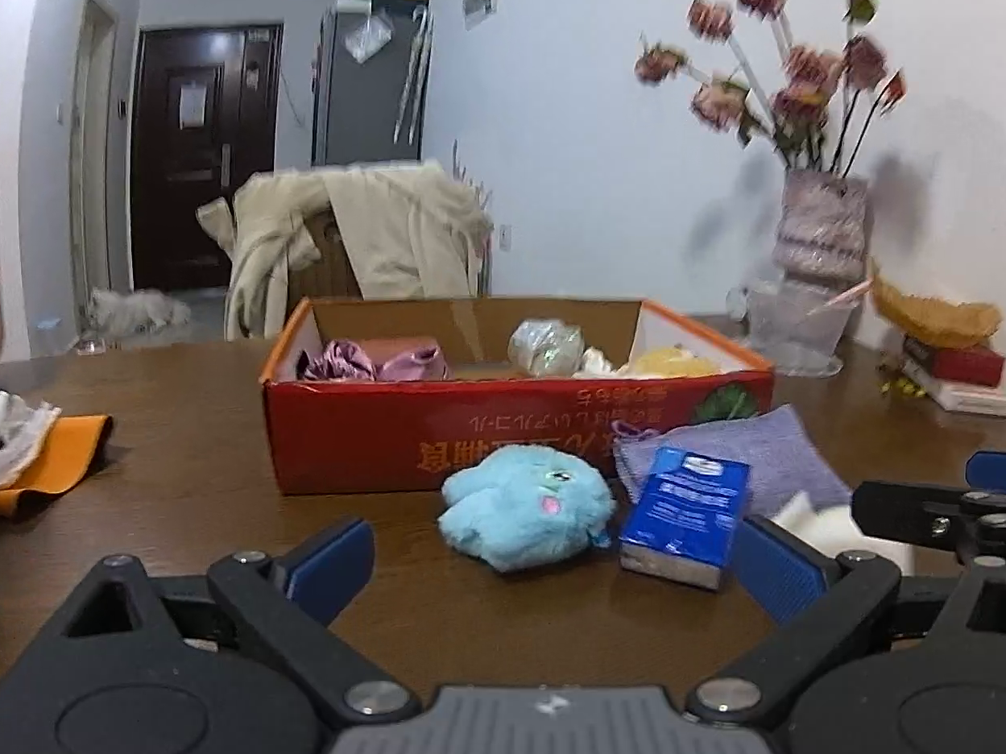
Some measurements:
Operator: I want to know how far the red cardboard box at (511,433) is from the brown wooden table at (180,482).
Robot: 8.5in
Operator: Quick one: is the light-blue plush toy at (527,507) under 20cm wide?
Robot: yes
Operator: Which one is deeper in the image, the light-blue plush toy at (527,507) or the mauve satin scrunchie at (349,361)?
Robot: the mauve satin scrunchie
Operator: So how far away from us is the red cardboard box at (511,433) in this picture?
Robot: 13.9in
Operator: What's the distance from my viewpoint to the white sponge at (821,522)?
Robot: 9.9in
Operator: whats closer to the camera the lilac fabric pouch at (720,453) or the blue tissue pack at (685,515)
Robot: the blue tissue pack
